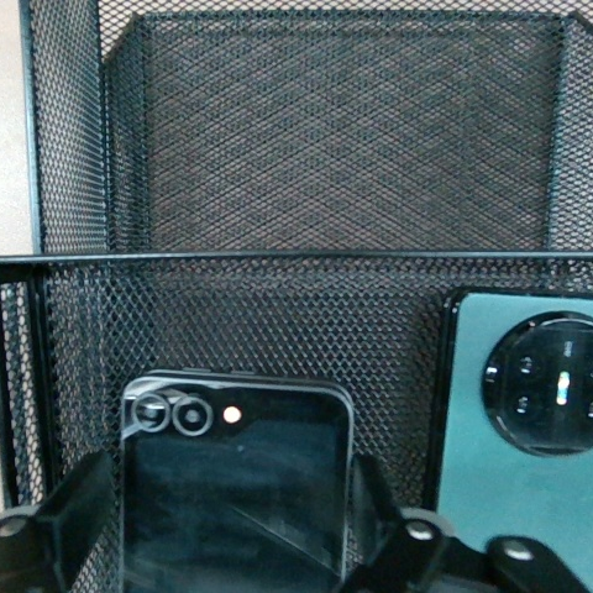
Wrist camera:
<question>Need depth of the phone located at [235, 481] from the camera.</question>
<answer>15.4 centimeters</answer>
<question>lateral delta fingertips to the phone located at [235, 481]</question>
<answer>Right 0.1 centimeters</answer>
